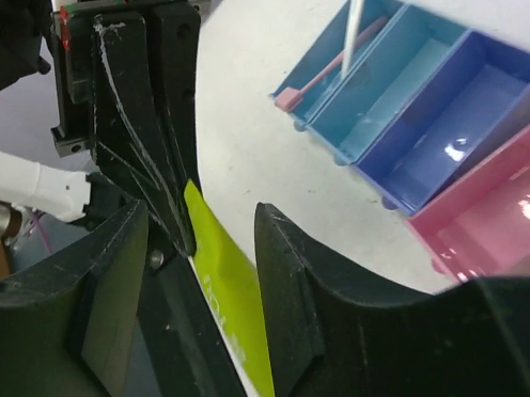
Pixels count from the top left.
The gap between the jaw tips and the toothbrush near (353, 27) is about 41 cm.
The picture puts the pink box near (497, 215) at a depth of 38 cm.
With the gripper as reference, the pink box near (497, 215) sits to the right.
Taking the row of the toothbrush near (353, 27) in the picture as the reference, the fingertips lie below it.
